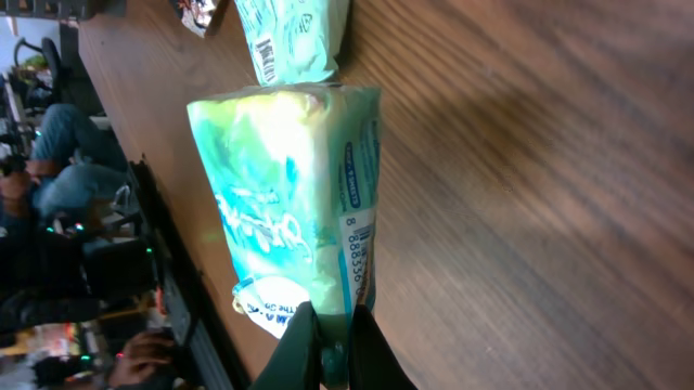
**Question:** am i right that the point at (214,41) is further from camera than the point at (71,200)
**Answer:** no

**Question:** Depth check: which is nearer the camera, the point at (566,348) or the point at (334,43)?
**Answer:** The nearer one is the point at (566,348).

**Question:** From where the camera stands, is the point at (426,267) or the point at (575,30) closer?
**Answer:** The point at (575,30) is the nearer one.

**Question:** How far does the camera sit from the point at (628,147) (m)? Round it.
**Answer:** Around 0.11 metres.

